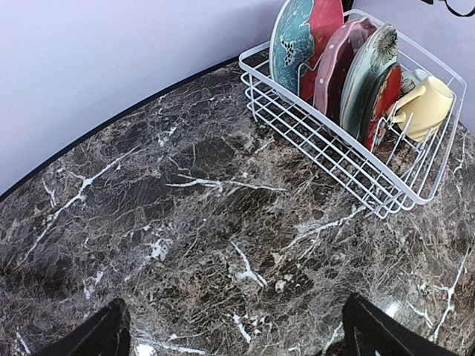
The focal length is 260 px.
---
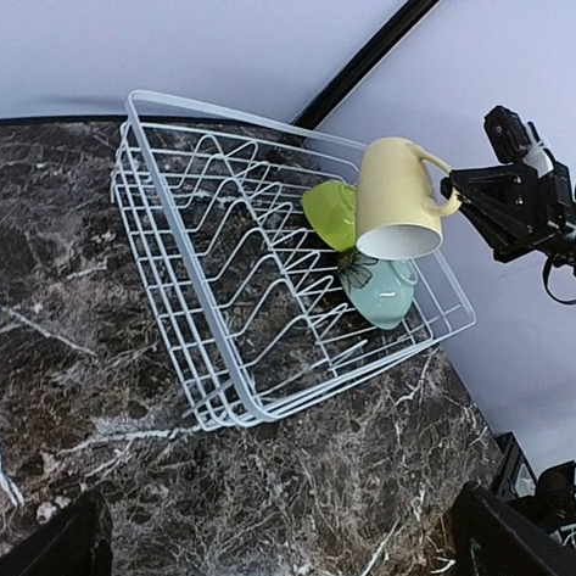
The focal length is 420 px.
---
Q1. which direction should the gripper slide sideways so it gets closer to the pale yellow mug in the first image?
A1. right

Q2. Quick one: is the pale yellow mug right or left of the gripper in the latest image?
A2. right

